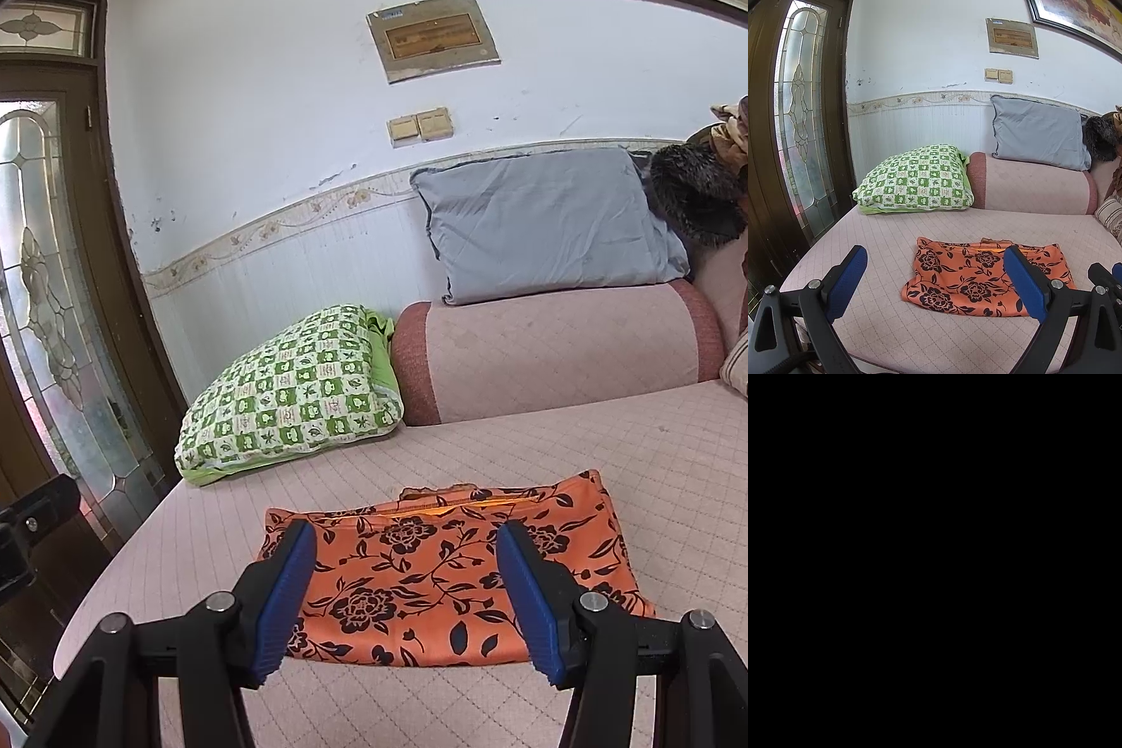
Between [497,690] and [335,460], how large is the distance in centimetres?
54.3

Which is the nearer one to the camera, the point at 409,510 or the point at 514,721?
the point at 514,721

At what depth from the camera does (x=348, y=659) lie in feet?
1.003

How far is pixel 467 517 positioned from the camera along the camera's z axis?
0.461 metres

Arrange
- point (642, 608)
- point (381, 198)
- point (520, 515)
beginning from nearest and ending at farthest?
point (642, 608) → point (520, 515) → point (381, 198)

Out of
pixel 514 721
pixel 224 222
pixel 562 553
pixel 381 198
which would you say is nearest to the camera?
pixel 514 721

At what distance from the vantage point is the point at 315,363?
31.05 inches

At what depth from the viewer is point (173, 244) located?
120.5 cm

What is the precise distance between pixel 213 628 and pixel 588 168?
3.426ft

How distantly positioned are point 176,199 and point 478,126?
1.001 meters

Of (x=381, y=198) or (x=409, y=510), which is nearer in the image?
(x=409, y=510)

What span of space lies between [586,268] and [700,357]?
33.4 centimetres

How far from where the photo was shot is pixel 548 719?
0.647 feet

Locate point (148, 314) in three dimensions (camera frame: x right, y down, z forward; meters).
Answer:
(-0.790, -0.230, 1.189)

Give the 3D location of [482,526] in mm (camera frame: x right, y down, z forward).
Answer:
(132, 187, 438)

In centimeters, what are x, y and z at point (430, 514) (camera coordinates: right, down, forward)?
(7.4, 18.7, 49.2)

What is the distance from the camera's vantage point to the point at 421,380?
829 millimetres

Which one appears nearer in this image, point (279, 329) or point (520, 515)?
point (520, 515)

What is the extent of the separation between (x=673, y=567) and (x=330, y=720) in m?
0.396

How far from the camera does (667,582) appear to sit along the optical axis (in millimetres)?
279

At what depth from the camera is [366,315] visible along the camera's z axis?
0.977 metres

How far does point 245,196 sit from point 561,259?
93.2cm

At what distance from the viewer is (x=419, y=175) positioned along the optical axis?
0.907 metres
